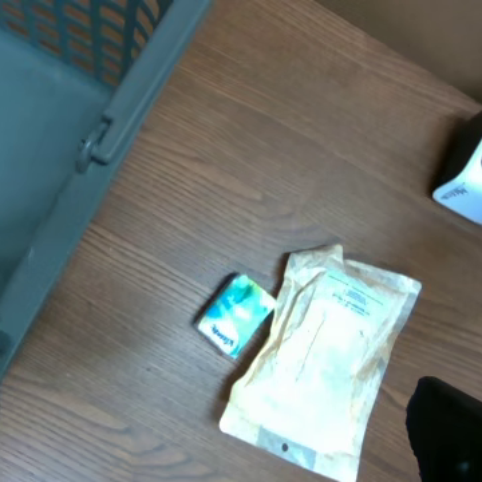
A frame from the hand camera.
Input: The small teal packet at (241, 307) width?
A. 50mm
B. 29mm
C. 17mm
D. 86mm
Output: A
Input: Let me know the length of the small teal packet at (241, 307).
A. 109mm
B. 74mm
C. 35mm
D. 51mm
Output: B
